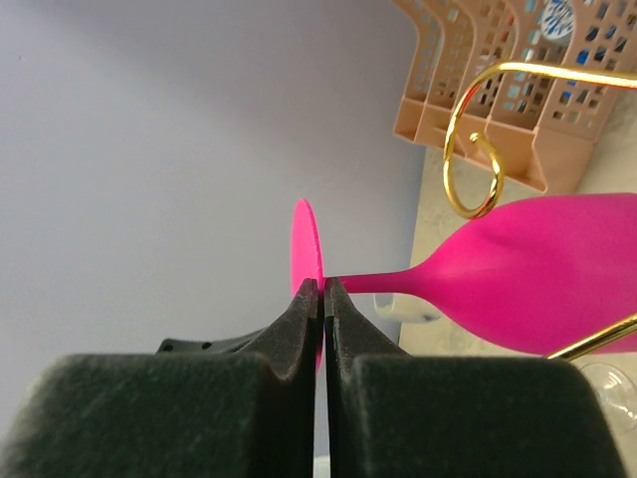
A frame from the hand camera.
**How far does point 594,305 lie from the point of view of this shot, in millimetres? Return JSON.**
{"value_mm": 158}

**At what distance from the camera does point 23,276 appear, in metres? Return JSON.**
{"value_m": 0.650}

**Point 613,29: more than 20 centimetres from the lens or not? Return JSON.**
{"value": true}

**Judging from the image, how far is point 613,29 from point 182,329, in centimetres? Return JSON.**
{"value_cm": 76.1}

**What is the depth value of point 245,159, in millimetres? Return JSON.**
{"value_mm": 713}

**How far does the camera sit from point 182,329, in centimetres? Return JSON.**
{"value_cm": 74.1}

